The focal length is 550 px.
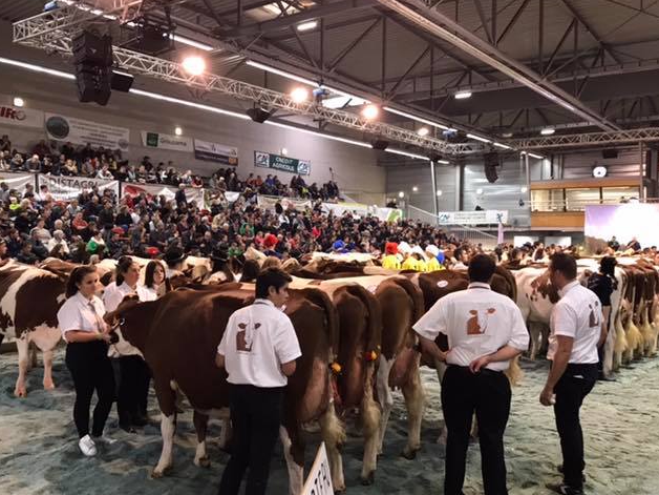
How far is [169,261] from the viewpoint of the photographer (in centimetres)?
702

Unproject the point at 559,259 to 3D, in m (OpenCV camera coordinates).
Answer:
(1.71, 0.09, 4.00)

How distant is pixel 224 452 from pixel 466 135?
22.3 m

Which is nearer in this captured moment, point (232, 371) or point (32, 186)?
point (232, 371)

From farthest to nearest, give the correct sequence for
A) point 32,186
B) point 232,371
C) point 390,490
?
point 32,186
point 390,490
point 232,371

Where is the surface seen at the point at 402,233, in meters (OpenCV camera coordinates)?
(3.51, -0.65, 26.30)

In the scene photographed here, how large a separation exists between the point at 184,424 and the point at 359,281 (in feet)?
7.73

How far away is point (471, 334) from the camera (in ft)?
11.5

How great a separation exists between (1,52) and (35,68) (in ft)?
3.45

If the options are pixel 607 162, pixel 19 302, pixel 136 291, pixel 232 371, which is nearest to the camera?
pixel 232 371

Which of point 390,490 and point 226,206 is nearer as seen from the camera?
point 390,490

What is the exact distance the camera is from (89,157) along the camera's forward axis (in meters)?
21.4

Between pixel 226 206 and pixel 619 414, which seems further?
pixel 226 206

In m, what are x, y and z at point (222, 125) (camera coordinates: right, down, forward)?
(-5.32, -6.11, 27.93)

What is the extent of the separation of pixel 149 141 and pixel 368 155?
16747 millimetres

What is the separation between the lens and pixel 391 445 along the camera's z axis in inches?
198

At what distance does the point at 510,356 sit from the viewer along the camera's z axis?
343 cm

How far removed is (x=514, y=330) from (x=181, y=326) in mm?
2445

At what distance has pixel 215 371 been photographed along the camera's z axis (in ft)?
13.2

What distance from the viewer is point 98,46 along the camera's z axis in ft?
41.0

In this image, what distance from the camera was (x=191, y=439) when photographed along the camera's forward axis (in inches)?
205

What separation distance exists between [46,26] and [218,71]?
9.85 meters

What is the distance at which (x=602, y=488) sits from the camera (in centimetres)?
415
